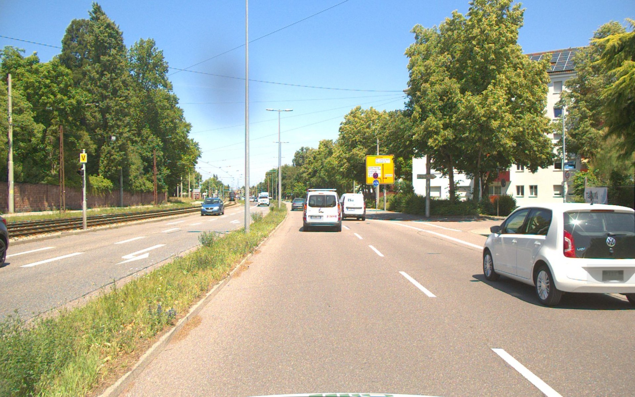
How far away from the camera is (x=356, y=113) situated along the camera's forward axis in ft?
252

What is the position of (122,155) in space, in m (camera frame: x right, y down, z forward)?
(-23.99, -4.51, 64.05)

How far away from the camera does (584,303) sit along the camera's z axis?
7.93 meters

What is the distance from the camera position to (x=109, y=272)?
10.8 m

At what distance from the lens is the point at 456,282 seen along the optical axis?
995cm

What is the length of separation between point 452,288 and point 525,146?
32965 millimetres

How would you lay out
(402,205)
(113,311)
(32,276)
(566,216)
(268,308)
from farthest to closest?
(402,205)
(32,276)
(566,216)
(268,308)
(113,311)

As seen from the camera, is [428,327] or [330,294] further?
[330,294]

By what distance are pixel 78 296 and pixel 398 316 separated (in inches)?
192

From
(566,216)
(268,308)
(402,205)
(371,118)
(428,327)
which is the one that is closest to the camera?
(428,327)

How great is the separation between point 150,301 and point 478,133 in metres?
31.4

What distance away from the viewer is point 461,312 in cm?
727

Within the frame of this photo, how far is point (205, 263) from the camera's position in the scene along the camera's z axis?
10.4 m

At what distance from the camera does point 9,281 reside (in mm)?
9881

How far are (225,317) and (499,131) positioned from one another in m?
32.0

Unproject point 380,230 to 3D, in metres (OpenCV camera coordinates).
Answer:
(2.66, 1.55, 24.48)

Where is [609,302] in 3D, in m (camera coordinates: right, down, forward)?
(4.34, 1.55, 8.07)

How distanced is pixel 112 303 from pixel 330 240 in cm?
1273

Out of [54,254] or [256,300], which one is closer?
[256,300]

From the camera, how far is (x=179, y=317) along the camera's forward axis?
603cm

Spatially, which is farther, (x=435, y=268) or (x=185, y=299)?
(x=435, y=268)

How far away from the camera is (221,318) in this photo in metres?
6.68

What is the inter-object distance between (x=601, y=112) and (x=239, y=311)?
13.9 meters
